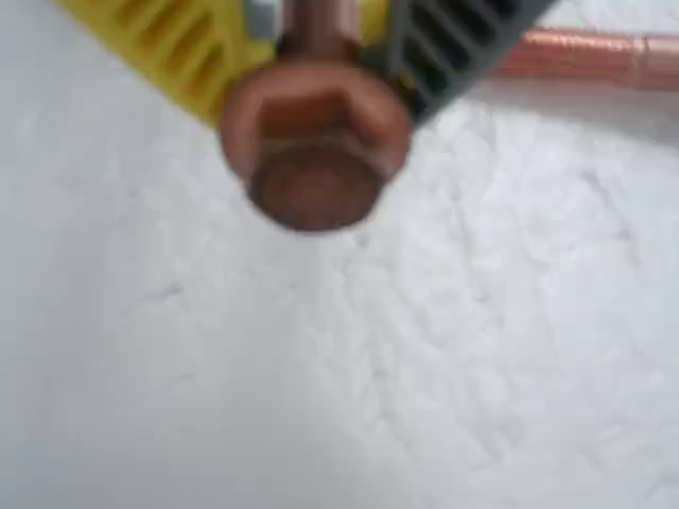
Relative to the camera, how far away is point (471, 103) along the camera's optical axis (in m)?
0.151

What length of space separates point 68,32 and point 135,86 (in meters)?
0.025

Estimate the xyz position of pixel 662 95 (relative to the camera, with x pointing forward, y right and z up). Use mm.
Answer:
(148, 103, 47)

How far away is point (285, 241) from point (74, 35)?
0.092m

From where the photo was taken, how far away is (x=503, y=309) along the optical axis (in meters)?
0.169

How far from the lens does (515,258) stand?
6.46 inches

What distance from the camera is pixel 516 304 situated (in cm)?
16.9

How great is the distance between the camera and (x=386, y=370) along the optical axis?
17.8 cm

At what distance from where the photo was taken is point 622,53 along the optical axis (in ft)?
0.461

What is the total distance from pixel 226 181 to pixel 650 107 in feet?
0.445

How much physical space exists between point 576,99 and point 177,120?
0.411 feet

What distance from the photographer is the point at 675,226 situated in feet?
0.519

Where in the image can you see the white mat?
(424, 371)

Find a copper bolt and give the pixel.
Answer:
(315, 148)

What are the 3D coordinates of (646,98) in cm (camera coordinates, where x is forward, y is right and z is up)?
(14.8, 9.8, 4.6)

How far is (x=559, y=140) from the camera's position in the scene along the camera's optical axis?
0.153 meters
